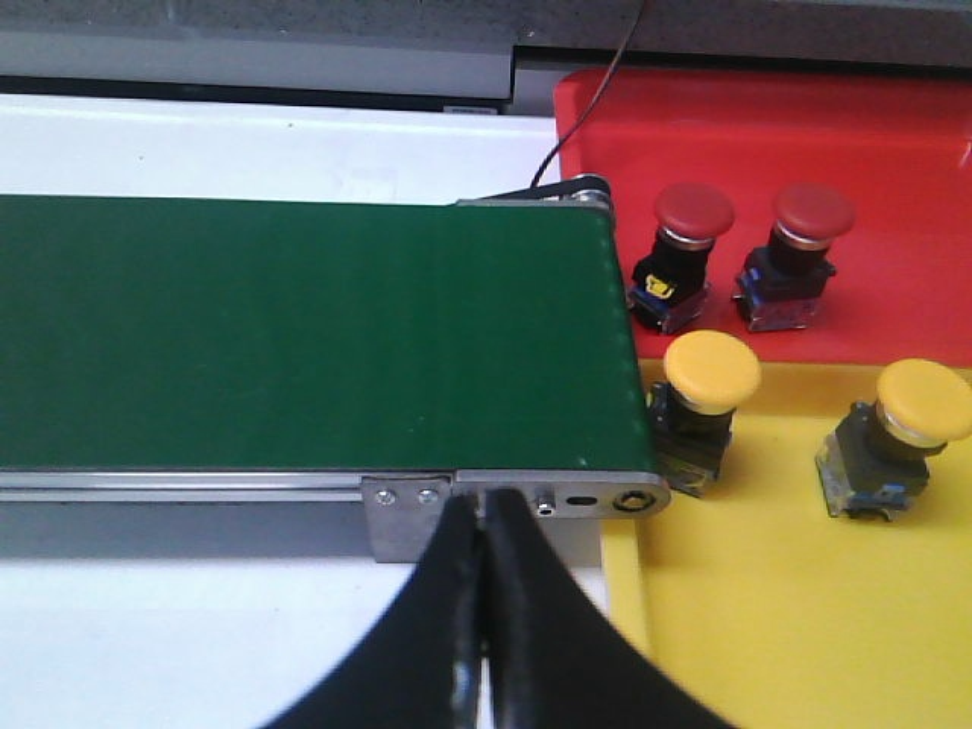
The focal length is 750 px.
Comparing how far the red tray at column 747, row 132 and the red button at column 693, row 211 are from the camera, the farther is the red tray.
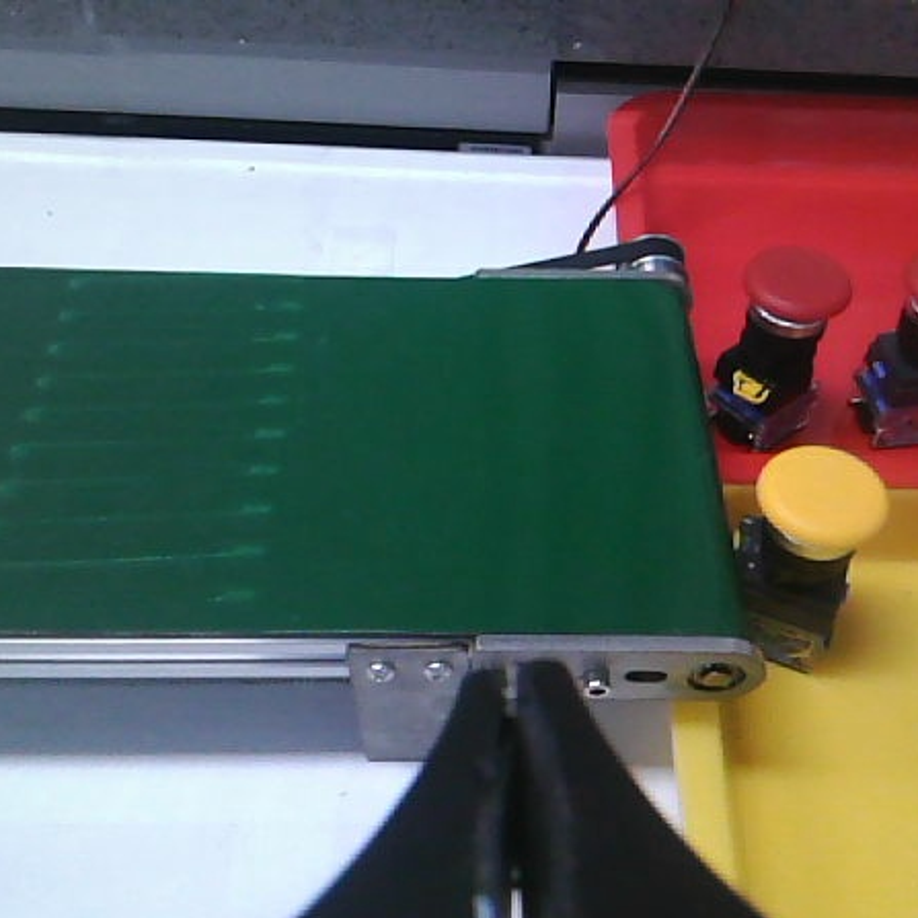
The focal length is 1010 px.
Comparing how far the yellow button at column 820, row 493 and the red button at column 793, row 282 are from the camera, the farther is the red button.
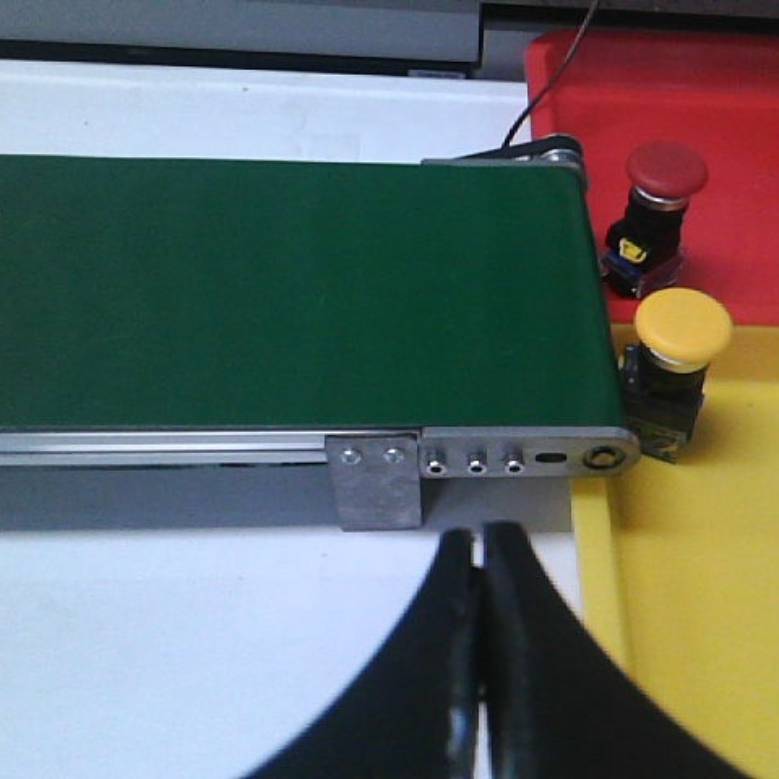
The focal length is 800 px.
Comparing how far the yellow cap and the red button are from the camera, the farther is the red button.
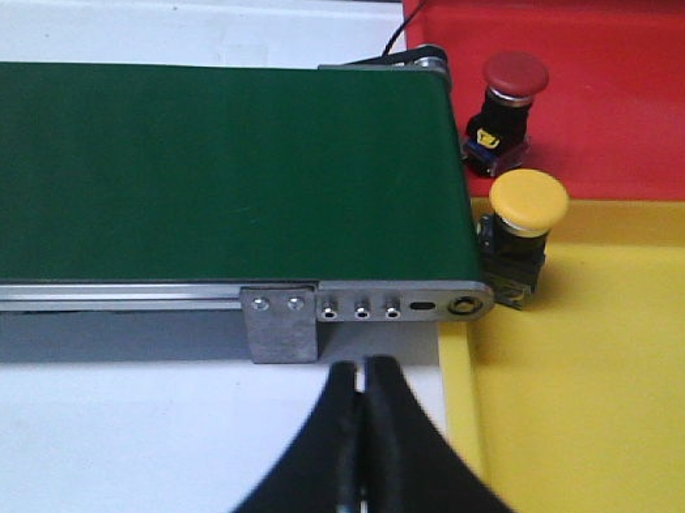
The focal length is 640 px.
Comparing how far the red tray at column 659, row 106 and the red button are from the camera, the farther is the red tray.
